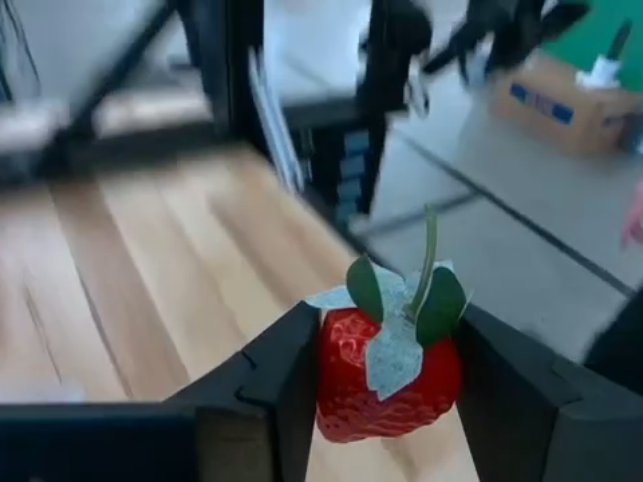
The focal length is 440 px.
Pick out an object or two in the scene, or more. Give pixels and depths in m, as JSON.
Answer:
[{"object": "red strawberry", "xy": [387, 372], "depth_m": 0.081}]

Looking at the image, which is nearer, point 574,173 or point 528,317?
point 528,317

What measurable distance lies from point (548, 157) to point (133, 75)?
2331 mm

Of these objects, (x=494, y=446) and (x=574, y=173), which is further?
(x=574, y=173)

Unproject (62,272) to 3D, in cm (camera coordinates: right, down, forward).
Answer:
(-21.2, 2.6, 37.0)

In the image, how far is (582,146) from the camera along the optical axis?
231.1 centimetres

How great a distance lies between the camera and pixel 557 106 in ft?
7.472

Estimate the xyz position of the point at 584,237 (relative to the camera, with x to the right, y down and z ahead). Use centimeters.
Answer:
(109.9, -1.4, 172.8)

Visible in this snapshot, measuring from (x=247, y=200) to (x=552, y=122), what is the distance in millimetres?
2394

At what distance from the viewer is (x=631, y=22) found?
2254mm

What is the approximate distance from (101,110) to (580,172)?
2357 mm

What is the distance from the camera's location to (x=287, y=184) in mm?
495

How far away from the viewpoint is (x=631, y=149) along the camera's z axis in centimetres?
247.4

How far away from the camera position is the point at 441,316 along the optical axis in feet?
0.277

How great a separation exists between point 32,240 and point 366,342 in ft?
1.339

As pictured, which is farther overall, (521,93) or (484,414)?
(521,93)

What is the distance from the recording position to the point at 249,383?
64 mm

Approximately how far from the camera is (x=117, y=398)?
0.289 metres
